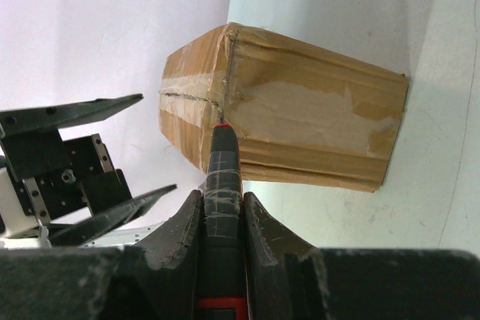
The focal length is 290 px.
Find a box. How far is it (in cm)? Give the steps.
Location: (311, 103)
Edges: (264, 180), (294, 39)
Apparent size = √((294 − 264)² + (180 − 39)²) = 144 px
Actual size ≈ 12.7 cm
Depth = focal length × actual size / apparent size = 290 × 12.7 / 144 = 25.6 cm
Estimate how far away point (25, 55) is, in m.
0.725
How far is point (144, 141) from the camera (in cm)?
87.0
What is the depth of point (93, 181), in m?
0.298
